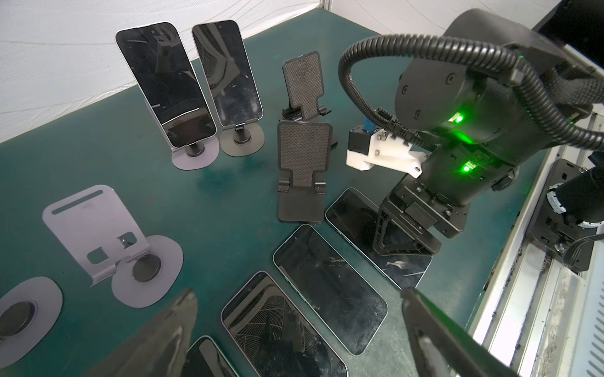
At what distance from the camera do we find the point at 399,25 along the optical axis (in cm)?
63.4

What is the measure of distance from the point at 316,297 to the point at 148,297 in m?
0.210

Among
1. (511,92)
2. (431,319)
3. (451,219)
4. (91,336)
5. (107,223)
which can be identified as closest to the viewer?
(431,319)

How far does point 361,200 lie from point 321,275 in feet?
0.419

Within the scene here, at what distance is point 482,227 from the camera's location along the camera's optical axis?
0.321 meters

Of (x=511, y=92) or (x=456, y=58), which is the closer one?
(x=456, y=58)

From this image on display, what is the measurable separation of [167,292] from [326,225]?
22.5 cm

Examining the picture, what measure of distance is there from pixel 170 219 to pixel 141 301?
0.104 metres

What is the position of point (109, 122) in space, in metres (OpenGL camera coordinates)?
(-0.379, 0.110, -0.425)

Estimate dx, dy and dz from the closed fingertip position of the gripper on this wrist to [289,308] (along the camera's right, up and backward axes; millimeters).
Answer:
(-9, -95, -165)

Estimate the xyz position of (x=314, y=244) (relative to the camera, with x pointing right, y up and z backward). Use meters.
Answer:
(0.024, -0.084, -0.299)

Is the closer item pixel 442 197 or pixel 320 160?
pixel 442 197

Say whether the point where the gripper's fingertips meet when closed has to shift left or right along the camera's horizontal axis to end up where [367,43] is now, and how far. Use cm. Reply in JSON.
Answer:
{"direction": "right", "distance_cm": 3.6}

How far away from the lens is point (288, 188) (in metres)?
0.310

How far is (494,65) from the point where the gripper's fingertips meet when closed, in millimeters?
130

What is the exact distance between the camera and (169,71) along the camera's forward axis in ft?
0.930

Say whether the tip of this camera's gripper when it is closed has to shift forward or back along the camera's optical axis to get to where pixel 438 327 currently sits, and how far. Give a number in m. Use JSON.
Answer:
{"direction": "back", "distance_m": 0.021}

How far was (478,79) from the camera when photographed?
0.109 meters

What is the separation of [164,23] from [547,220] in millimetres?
593

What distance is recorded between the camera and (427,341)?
3.21 inches

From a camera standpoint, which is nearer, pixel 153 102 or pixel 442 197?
pixel 442 197

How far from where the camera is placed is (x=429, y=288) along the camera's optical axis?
0.277 metres

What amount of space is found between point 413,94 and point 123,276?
37.3 centimetres

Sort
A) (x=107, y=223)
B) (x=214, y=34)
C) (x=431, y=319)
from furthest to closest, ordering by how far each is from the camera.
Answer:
1. (x=214, y=34)
2. (x=107, y=223)
3. (x=431, y=319)

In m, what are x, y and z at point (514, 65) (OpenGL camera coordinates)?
(0.093, 0.046, -0.091)

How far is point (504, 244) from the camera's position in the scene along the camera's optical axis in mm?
308

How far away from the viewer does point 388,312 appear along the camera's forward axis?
262 mm
